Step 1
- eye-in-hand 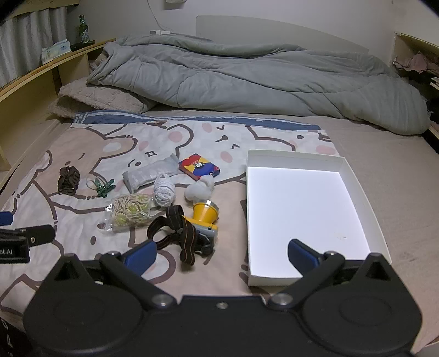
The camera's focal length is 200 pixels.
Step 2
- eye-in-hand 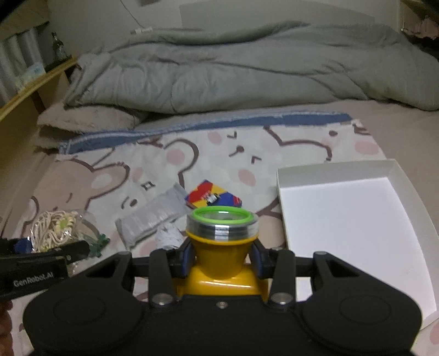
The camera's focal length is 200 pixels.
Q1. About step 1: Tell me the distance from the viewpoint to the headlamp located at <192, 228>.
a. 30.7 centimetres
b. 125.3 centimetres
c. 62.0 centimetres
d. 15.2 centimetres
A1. a

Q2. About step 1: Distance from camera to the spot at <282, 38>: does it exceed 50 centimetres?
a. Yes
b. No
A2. a

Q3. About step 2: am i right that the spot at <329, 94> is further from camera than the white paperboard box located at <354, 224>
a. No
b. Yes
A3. b

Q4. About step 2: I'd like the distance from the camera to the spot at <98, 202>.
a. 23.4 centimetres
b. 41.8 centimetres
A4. b

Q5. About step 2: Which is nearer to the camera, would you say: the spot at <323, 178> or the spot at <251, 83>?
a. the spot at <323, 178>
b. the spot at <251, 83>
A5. a

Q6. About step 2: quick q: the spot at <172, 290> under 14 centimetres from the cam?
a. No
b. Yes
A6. b

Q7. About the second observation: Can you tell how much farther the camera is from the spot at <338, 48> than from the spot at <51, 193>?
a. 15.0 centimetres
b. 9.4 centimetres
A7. a

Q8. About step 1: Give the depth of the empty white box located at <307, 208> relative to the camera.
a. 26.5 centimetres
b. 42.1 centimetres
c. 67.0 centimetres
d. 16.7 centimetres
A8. b

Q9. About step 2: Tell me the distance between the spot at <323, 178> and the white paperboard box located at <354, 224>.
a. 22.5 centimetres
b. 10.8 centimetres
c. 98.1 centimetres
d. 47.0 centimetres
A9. b

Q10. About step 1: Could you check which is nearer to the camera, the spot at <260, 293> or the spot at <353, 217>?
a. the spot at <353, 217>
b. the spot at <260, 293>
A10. b

